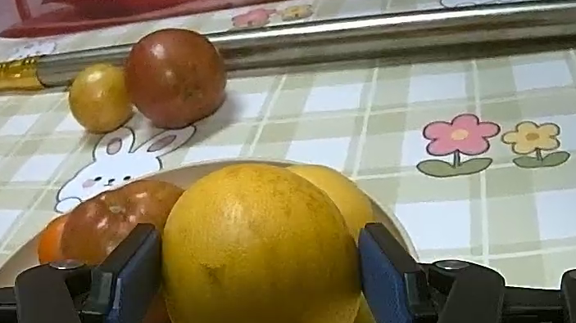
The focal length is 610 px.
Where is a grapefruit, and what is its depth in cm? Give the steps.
Pixel: (260, 266)
Edge pixels: (162, 272), (358, 269)
Size in the image = √((358 - 162)² + (272 - 269)²) = 196 px
Real size ≈ 4.0 cm
Depth = focal length × real size / size in the image = 610 × 4.0 / 196 = 12.4 cm
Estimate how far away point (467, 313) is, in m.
0.080
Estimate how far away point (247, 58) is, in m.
0.458
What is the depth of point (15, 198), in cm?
39.1
